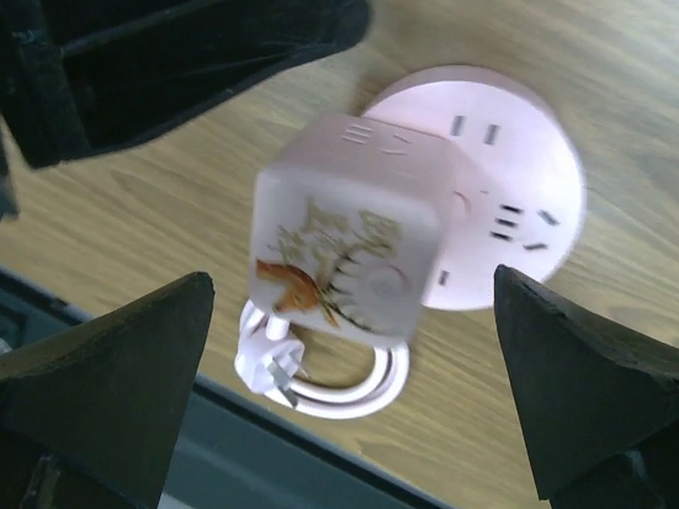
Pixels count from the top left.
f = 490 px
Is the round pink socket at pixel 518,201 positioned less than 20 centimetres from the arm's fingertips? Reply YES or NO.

YES.

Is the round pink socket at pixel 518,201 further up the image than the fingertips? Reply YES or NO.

YES.

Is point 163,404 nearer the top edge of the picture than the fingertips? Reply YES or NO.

NO.

